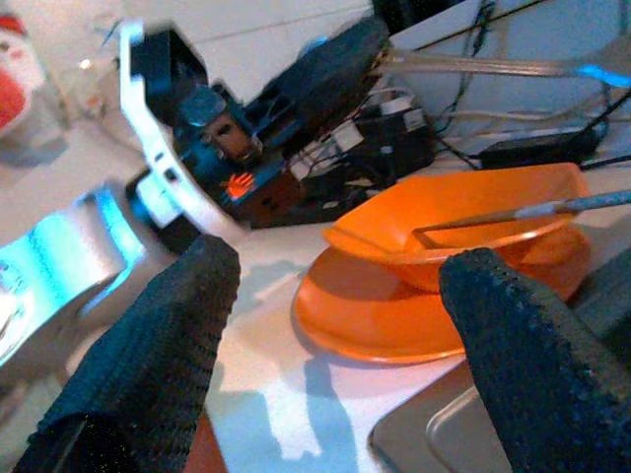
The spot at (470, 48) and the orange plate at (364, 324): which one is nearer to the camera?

orange plate at (364, 324)

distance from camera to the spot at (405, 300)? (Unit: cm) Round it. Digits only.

32

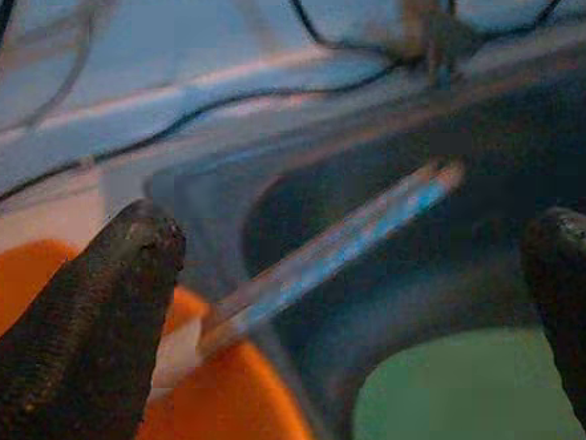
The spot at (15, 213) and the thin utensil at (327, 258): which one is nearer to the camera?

thin utensil at (327, 258)

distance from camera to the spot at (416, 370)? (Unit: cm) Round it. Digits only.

40

